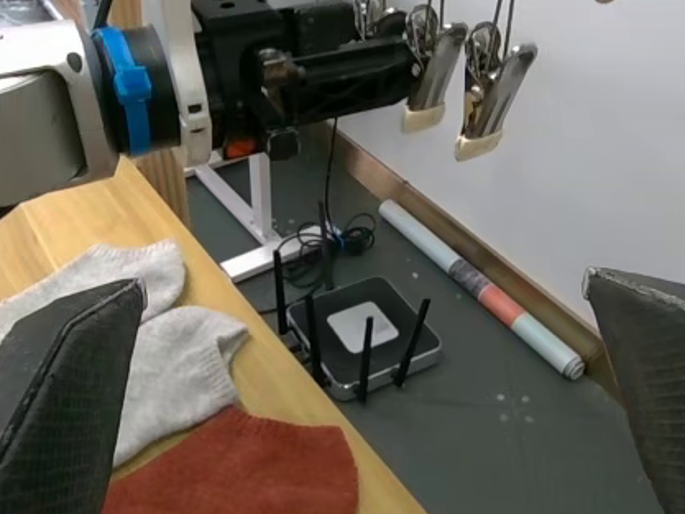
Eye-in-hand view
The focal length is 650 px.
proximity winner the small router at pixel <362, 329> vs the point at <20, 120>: point at <20, 120>
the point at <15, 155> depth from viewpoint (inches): 8.8
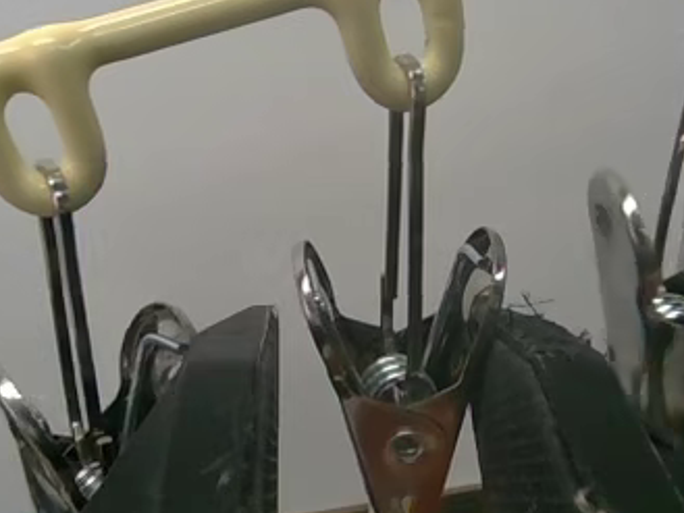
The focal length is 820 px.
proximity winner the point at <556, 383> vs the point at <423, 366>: point at <556, 383>
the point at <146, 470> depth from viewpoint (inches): 2.7
